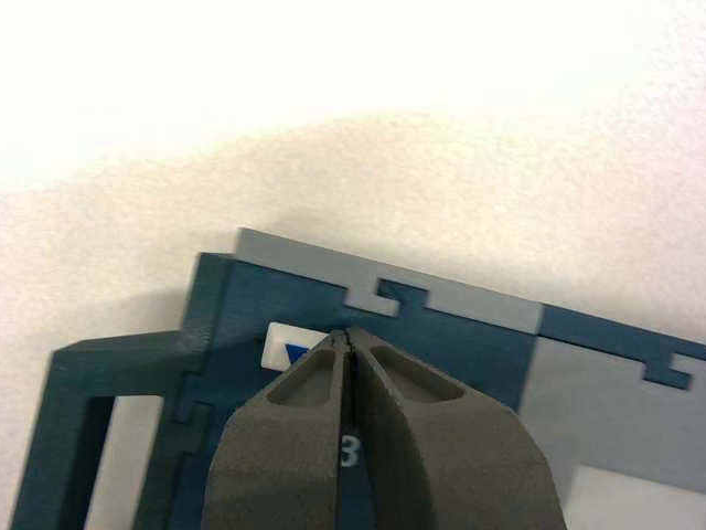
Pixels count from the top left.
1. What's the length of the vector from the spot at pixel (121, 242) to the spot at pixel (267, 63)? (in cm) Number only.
11.2
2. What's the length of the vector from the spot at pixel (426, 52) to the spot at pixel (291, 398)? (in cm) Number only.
20.0
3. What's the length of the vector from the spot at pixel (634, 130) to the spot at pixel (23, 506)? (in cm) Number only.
30.3
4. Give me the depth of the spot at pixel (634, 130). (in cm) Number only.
25.1
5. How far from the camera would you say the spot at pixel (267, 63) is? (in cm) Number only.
22.8
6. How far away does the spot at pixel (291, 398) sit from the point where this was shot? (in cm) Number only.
9.4
